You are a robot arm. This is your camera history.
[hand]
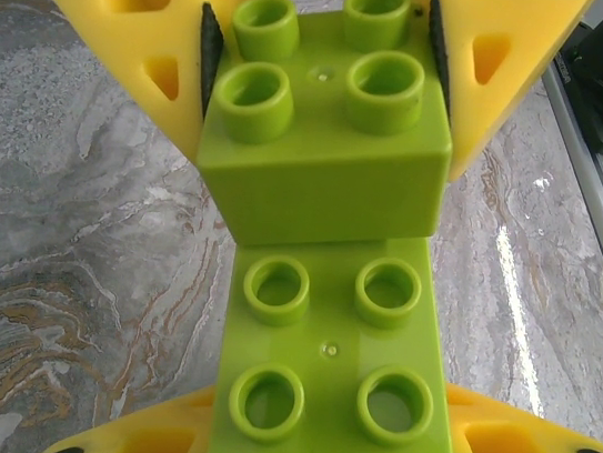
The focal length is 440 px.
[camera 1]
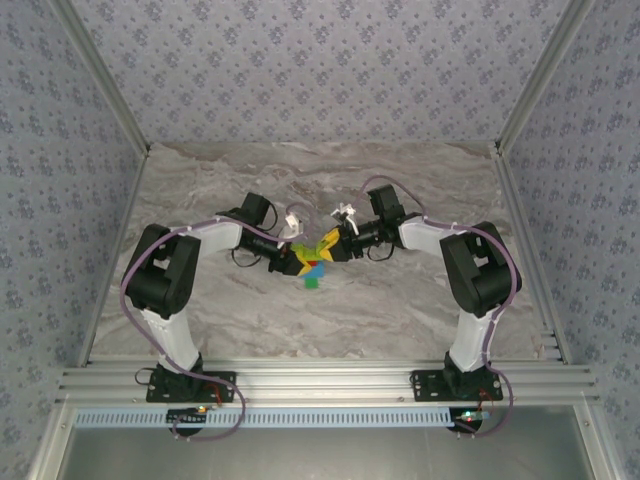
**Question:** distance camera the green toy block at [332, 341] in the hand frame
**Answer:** 6 cm.

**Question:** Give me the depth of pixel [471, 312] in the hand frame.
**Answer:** 21 cm.

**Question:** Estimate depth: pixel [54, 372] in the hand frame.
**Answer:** 14 cm.

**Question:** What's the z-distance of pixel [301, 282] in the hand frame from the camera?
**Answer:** 6 cm.

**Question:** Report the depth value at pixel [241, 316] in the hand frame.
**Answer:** 6 cm.

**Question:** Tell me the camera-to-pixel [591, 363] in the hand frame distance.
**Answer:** 22 cm.

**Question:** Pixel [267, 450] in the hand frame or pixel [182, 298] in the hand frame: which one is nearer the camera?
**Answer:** Pixel [267, 450] in the hand frame.

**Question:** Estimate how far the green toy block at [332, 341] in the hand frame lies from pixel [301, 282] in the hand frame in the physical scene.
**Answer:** 1 cm.

